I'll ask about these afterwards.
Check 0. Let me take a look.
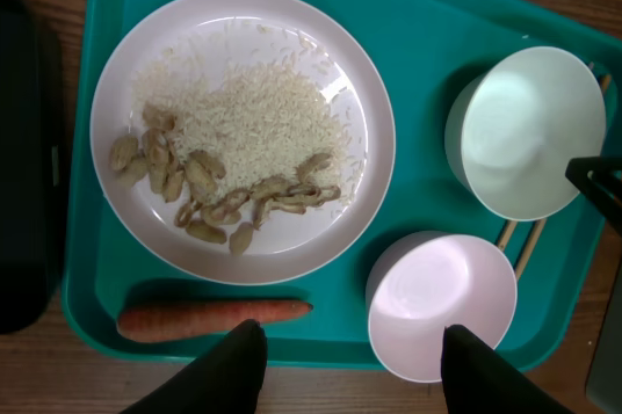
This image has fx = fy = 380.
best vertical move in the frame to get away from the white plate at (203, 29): down
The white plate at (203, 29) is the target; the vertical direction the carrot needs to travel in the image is up.
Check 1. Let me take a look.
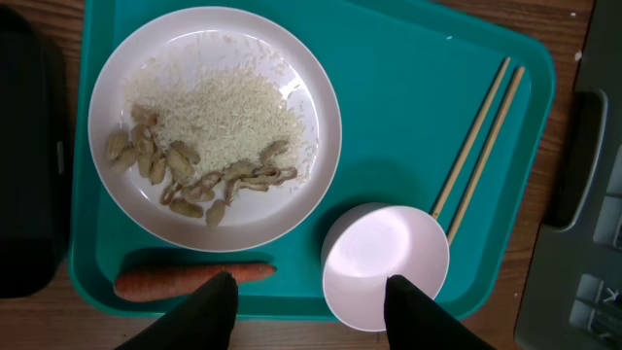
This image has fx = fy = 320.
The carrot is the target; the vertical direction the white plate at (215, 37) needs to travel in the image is down.
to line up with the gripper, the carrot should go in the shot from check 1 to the right.
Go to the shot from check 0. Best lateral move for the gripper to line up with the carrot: left.
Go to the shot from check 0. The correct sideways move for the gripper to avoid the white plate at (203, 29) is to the right.
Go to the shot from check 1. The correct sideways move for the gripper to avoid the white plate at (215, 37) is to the right.
